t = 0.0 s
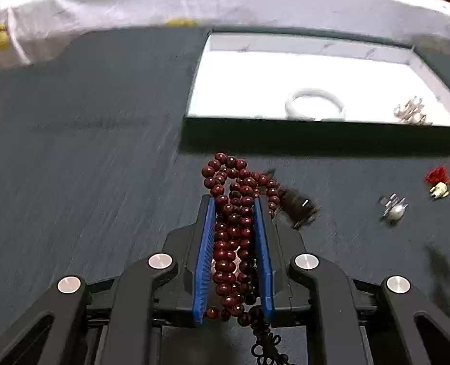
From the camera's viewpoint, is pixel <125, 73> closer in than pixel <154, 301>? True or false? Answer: False.
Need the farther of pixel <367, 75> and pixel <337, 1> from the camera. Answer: pixel <337, 1>
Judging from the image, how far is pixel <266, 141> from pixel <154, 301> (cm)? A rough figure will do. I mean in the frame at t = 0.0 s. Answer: 21
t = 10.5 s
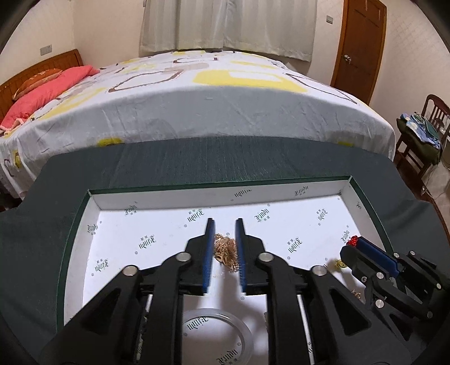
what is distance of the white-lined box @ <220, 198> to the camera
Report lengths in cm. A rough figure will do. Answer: 18
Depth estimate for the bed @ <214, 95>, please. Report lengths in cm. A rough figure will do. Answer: 30
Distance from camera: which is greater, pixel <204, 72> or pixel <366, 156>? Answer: pixel <204, 72>
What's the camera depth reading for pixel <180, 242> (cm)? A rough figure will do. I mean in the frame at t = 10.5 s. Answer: 16
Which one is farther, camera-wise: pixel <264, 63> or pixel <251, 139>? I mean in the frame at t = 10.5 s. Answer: pixel <264, 63>
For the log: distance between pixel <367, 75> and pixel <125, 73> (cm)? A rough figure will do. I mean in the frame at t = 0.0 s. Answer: 33
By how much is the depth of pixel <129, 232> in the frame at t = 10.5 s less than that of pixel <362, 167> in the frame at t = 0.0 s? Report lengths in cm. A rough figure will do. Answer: 9
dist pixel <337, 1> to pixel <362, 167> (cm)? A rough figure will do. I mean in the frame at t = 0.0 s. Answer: 44
